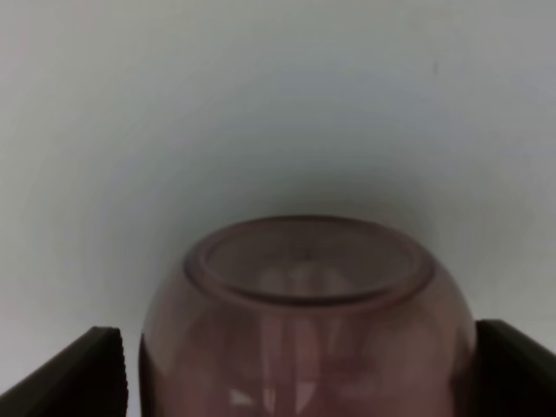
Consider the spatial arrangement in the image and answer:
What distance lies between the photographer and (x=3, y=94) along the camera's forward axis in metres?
0.107

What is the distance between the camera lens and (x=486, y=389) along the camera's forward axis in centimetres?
11.3

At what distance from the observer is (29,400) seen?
0.283 ft

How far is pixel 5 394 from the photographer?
0.088 m

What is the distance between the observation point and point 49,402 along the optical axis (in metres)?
0.086

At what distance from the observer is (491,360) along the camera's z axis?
11.0 centimetres

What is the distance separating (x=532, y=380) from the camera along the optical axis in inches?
3.75

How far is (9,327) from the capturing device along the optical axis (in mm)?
124

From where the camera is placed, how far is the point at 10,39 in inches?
4.07
